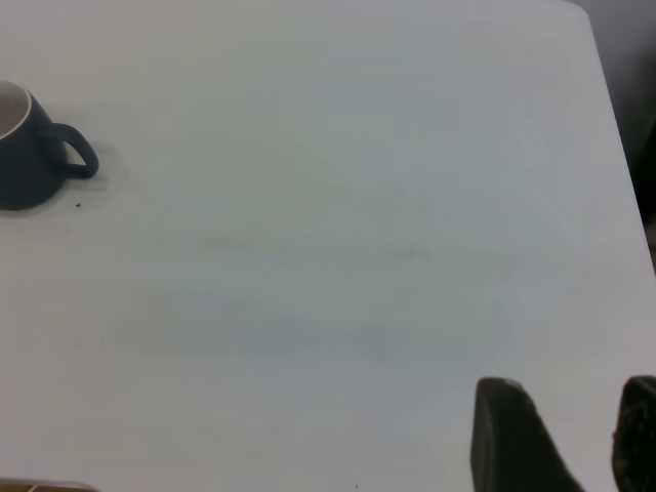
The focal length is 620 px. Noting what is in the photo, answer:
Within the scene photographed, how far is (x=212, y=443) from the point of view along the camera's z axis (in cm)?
45.9

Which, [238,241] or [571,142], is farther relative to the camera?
[571,142]

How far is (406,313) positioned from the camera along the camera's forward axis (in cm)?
51.6

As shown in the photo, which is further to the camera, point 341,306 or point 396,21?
point 396,21

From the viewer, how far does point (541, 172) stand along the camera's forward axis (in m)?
0.597

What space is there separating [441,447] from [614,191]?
0.300 m

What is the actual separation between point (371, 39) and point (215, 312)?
1.208 feet

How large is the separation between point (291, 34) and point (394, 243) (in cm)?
29.6

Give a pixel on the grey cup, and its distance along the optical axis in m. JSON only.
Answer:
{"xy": [26, 149], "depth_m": 0.524}

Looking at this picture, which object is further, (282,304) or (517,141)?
(517,141)

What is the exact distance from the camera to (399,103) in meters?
0.645

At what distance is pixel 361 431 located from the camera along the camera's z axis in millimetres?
464

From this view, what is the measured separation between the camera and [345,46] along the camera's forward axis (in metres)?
0.692

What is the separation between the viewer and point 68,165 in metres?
0.577

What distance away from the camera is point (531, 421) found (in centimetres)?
10.4

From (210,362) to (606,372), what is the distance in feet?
1.014

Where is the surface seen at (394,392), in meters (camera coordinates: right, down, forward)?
(0.055, 0.108, 0.480)

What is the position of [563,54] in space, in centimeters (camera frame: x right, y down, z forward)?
(26.2, -21.4, 68.4)
